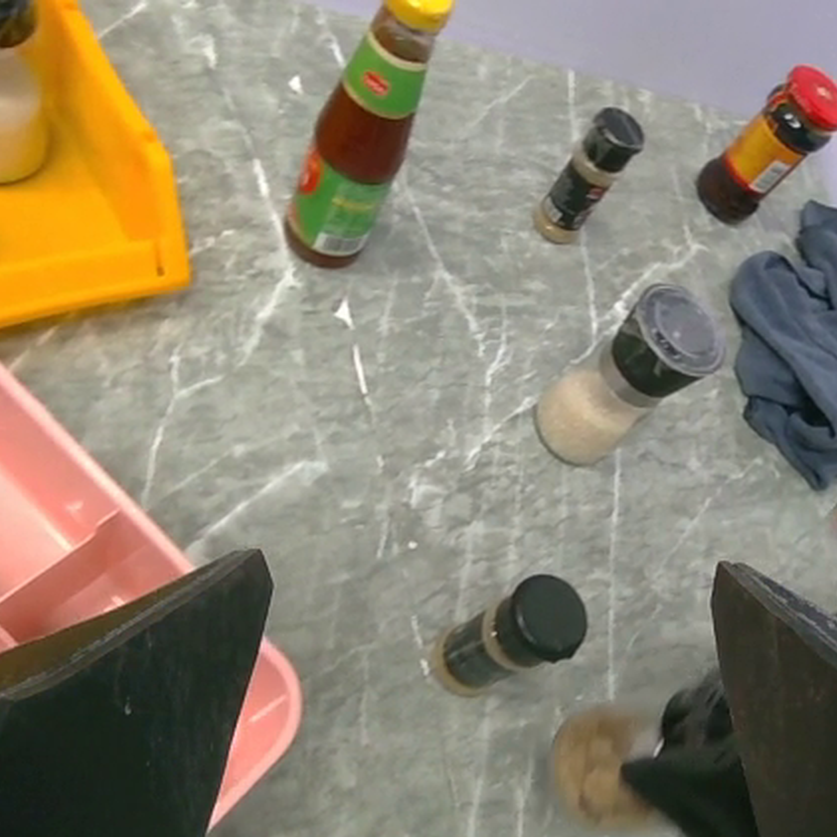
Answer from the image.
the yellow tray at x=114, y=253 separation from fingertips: 13.7in
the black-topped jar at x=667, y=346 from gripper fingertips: 12.4in
